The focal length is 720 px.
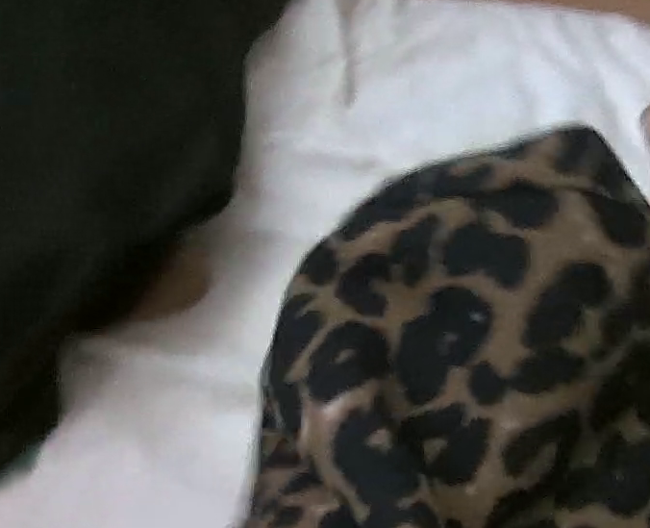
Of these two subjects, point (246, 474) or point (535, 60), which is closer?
point (246, 474)

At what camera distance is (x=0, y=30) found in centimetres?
25.5

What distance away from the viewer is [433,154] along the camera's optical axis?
0.358m

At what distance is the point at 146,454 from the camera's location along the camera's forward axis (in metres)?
0.259

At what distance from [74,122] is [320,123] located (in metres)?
0.149

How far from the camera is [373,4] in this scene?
0.443 meters

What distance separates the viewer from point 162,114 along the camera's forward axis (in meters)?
0.269

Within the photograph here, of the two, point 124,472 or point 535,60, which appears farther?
point 535,60

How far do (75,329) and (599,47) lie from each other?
0.357m

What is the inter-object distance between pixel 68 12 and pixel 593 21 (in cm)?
34.7

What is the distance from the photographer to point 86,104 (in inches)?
9.96

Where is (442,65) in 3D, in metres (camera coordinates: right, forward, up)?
(0.066, 0.408, 0.118)

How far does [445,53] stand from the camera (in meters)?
0.416

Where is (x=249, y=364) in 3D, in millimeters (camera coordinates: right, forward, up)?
(-31, 287, -40)

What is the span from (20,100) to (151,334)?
0.110 m

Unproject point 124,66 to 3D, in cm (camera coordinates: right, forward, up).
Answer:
(-8.0, 26.6, 7.8)

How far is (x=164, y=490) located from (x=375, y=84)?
0.816ft

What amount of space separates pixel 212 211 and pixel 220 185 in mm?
11

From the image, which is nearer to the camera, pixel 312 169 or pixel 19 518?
pixel 19 518

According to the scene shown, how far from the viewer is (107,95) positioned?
0.257m

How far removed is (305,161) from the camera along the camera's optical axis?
34.5 cm
